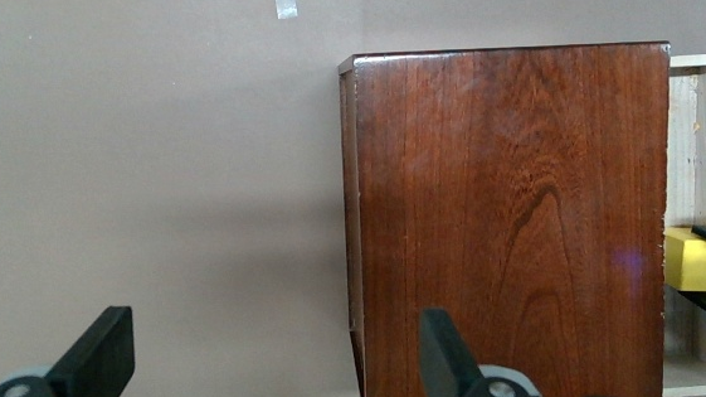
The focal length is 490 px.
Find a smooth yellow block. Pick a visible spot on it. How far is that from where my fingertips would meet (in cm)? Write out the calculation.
Where the fingertips would meet: at (276, 319), depth ≈ 16.4 cm
Smooth yellow block: at (685, 248), depth ≈ 45.0 cm
Ahead = object depth − fingertip depth = 45.0 − 16.4 = 28.6 cm
Right of the fingertips ≈ 36.2 cm
Down from the fingertips ≈ 4.4 cm
Distance = √(ahead² + right² + down²) = √(28.6² + 36.2² + 4.4²) = 46.3 cm
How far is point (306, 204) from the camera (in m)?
0.615
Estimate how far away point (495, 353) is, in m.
0.415
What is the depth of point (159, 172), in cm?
61.1
